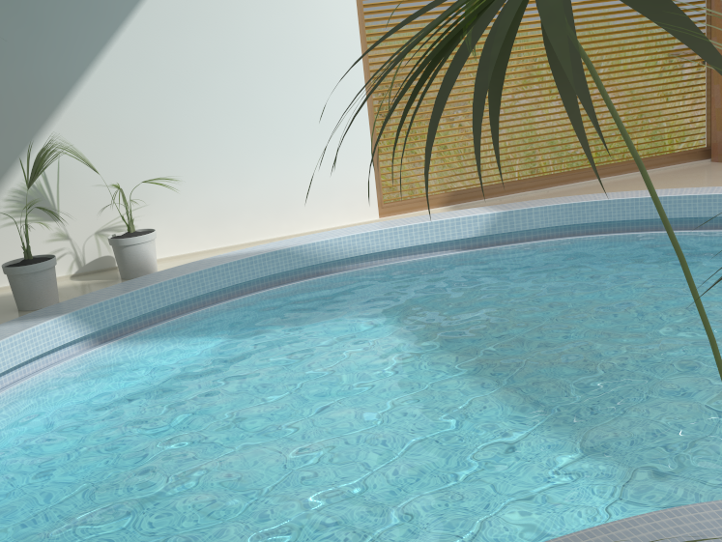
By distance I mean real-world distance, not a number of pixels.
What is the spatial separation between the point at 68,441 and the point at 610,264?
175 inches

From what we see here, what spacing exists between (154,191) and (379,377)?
3.63 meters

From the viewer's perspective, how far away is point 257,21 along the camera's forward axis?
7847 mm

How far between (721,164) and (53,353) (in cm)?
727

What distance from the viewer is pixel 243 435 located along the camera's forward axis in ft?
14.7

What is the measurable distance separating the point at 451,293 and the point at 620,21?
9.53 metres

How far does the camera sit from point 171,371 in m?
5.60

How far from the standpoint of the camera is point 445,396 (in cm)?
469

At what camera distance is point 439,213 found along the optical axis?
8.24 metres

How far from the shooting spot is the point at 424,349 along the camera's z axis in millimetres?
5489

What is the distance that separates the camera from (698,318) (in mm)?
5500

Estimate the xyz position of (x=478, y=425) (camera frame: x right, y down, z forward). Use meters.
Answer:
(0.59, 0.77, 4.28)

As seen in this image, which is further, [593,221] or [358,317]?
[593,221]

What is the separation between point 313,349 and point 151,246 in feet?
7.51

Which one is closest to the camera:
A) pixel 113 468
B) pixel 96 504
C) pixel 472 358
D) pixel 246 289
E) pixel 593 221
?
pixel 96 504

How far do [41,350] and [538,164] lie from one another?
37.1 feet

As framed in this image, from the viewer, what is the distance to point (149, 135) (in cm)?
769

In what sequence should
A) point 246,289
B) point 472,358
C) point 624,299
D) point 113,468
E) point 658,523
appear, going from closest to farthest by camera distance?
point 658,523
point 113,468
point 472,358
point 624,299
point 246,289

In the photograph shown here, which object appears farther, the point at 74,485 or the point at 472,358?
the point at 472,358

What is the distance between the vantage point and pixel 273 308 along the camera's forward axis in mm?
6844

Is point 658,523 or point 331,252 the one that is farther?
point 331,252

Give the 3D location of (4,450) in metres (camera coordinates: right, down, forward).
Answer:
(-1.96, 0.99, 4.60)

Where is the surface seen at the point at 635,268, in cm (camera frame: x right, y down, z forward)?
(215, -2, 682)
